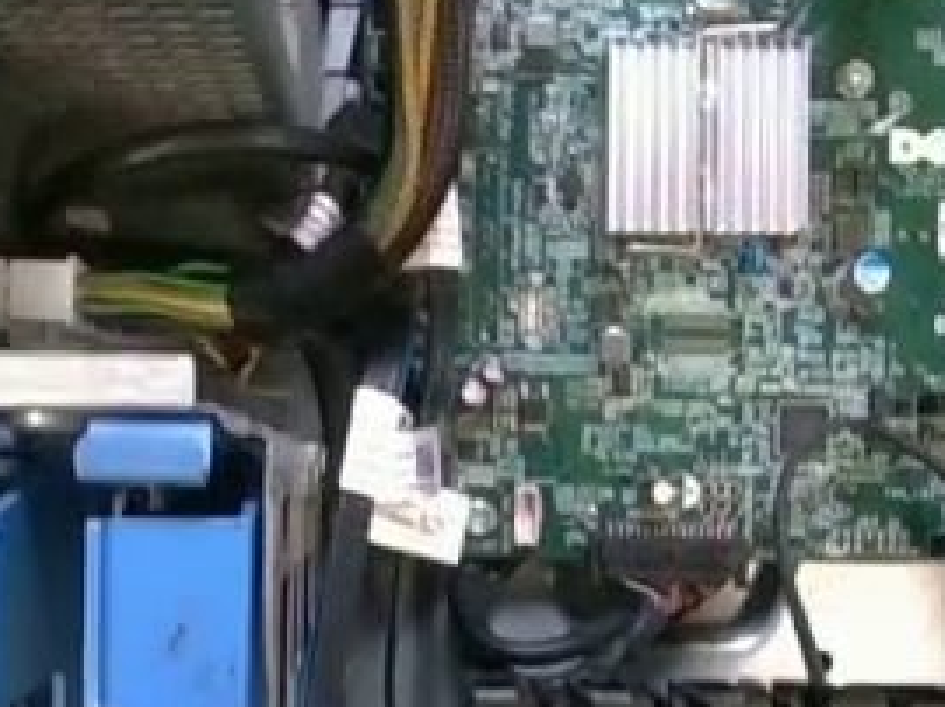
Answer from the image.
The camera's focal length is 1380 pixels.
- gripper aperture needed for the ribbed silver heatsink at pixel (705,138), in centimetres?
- Something like 4.3cm.
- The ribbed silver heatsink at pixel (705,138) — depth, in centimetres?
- Looks like 30.1cm.
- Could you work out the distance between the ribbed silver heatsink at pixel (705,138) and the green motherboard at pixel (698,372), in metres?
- Estimated: 0.051m.
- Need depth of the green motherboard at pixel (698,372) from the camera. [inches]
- 12.3in.
